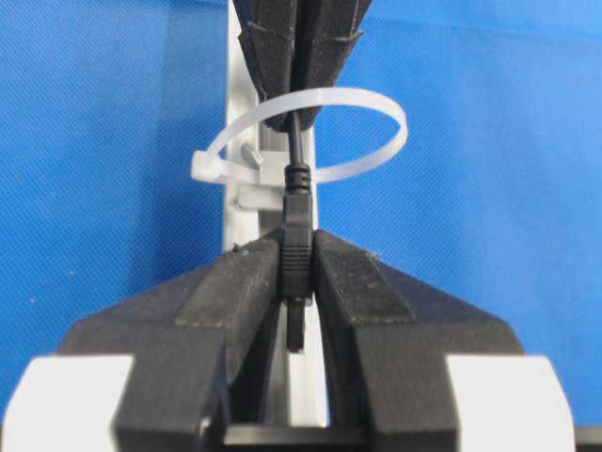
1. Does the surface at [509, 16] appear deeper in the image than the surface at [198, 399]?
yes
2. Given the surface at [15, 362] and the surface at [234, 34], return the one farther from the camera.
surface at [234, 34]
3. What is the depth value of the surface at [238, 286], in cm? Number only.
9.6
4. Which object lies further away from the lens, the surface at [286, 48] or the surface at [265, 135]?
surface at [265, 135]
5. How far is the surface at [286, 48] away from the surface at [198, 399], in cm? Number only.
10.8
